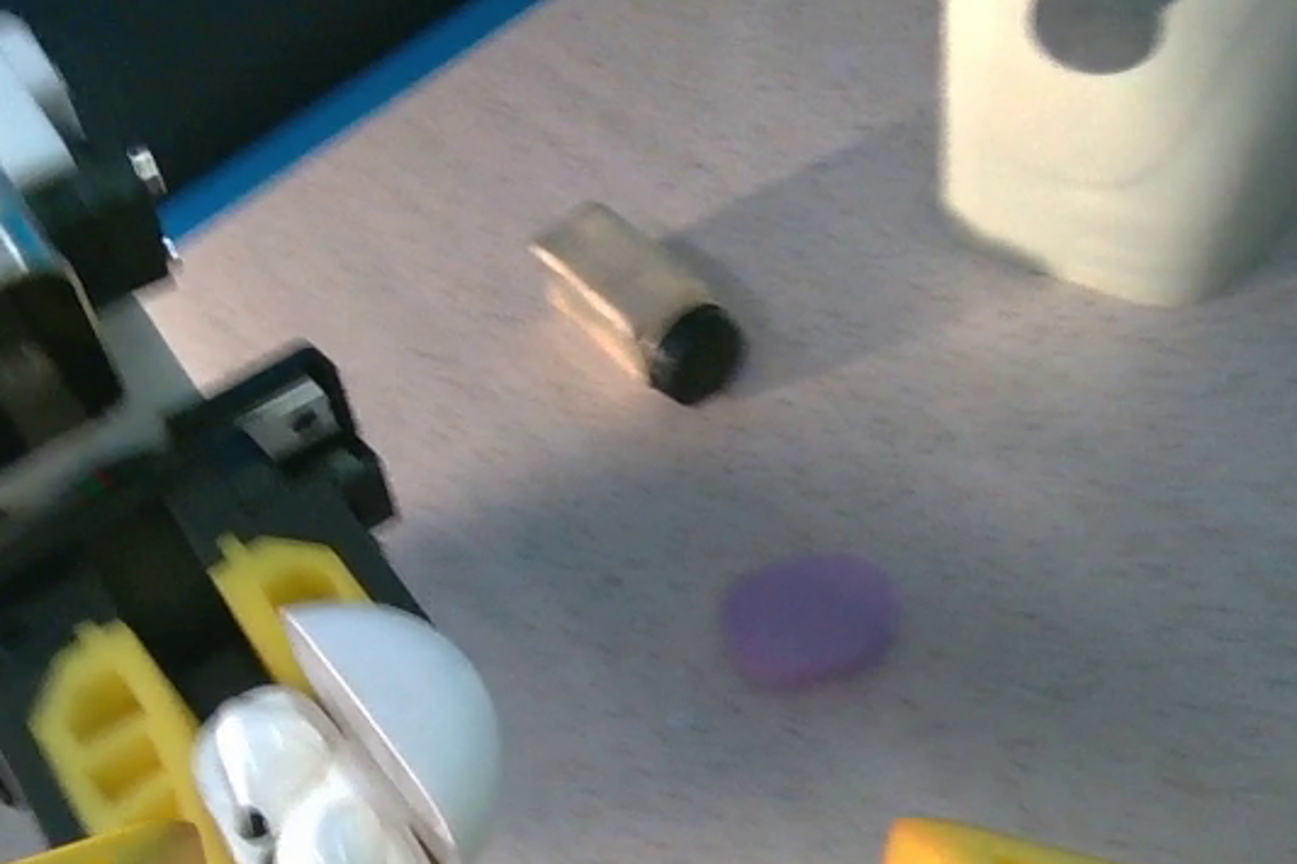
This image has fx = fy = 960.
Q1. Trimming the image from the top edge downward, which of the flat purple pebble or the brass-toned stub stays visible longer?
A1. the flat purple pebble

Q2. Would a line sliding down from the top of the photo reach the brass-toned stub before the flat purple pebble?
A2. yes

